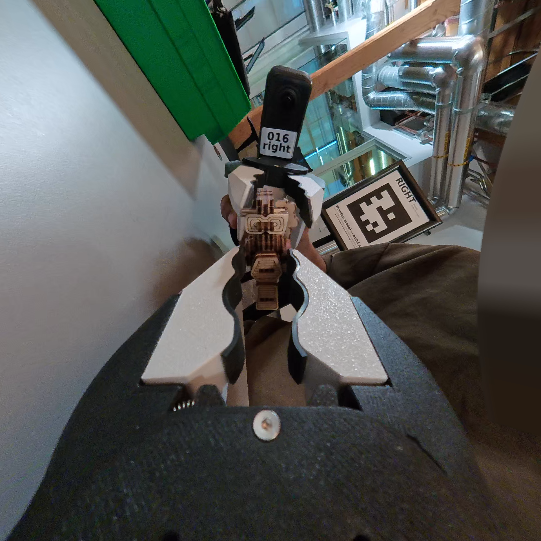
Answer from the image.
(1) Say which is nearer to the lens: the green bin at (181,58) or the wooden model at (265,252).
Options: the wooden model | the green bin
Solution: the wooden model
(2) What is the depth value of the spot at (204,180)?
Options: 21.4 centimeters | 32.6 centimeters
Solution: 32.6 centimeters
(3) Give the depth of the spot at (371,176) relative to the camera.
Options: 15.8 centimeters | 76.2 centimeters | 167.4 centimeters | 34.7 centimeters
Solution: 76.2 centimeters
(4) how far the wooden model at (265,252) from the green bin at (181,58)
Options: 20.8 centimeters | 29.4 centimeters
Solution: 29.4 centimeters
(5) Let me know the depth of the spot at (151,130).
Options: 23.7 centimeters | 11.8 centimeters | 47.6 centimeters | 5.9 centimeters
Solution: 23.7 centimeters
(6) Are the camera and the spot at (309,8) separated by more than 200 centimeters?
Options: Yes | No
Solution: Yes
